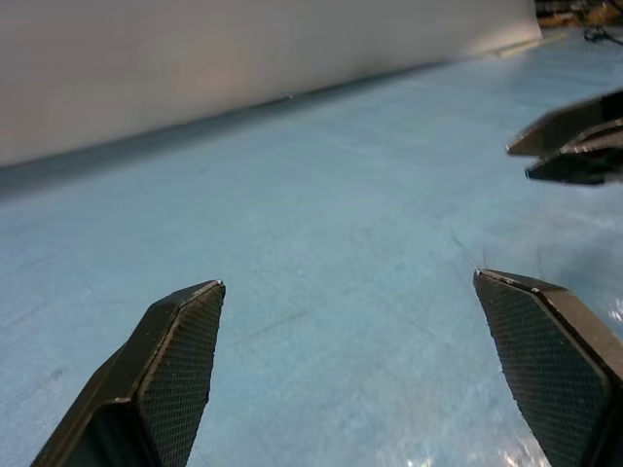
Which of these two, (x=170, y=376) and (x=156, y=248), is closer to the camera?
(x=170, y=376)

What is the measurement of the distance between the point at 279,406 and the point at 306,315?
0.056 meters

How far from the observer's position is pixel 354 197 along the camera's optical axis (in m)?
0.329

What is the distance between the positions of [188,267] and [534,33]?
1086 mm

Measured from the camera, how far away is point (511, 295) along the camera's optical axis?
0.089 meters

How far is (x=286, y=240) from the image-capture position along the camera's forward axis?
27.8 cm

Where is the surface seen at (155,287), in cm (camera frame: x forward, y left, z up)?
(24.3, 9.8, -3.2)

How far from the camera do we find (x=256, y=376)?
0.593 ft

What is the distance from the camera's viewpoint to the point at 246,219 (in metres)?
0.309

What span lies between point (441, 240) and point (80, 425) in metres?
0.241

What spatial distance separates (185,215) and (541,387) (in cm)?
29.4

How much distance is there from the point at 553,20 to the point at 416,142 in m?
0.853

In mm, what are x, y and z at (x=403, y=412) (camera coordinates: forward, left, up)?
(160, -39, -73)

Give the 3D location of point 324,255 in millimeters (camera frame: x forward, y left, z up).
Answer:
(259, -9, -12)

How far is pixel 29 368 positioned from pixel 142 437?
0.178m

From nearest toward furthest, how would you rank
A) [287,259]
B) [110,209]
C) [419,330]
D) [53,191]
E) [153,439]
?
[153,439] < [419,330] < [287,259] < [110,209] < [53,191]

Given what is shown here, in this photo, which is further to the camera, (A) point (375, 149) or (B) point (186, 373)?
(A) point (375, 149)

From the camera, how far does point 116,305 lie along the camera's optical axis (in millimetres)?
231

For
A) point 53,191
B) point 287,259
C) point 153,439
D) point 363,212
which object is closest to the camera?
point 153,439

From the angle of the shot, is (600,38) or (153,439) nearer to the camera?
(153,439)

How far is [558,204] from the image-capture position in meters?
0.292

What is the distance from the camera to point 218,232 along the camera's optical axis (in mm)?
296

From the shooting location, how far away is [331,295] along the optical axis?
0.737ft
